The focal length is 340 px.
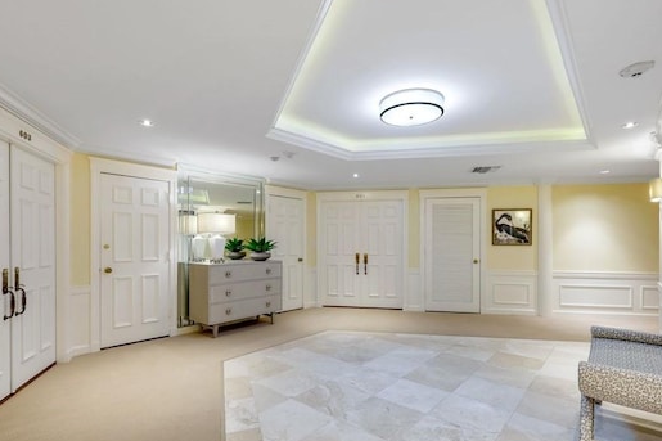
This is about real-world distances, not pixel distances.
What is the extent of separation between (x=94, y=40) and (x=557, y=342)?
5155mm

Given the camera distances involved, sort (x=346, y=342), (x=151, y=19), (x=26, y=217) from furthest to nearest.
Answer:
(x=346, y=342) → (x=26, y=217) → (x=151, y=19)

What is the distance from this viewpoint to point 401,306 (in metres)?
6.19

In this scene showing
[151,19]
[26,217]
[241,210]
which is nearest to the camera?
[151,19]

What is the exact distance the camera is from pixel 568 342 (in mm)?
4056

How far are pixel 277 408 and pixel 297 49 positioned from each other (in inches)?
93.4

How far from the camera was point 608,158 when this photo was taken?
421 cm

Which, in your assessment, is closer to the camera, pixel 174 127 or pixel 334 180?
pixel 174 127

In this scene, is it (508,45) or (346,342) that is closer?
(508,45)

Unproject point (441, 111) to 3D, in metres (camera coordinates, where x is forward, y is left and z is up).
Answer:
(2.99, -0.94, 0.92)

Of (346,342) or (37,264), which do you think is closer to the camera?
(37,264)

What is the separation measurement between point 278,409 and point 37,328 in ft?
8.00

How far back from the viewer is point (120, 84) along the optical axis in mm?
2390

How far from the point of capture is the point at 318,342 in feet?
13.4

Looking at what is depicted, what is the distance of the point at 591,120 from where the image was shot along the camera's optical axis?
2.95 metres

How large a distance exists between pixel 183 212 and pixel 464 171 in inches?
156

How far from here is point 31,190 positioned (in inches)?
121

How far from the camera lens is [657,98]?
2.51 m

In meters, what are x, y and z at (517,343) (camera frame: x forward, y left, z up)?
(4.00, -2.23, -1.48)

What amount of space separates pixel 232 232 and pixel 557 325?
4855 mm

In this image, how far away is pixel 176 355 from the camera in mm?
3675

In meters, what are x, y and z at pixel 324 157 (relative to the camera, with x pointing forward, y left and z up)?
(4.20, 0.08, 0.74)

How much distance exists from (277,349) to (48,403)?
6.53ft
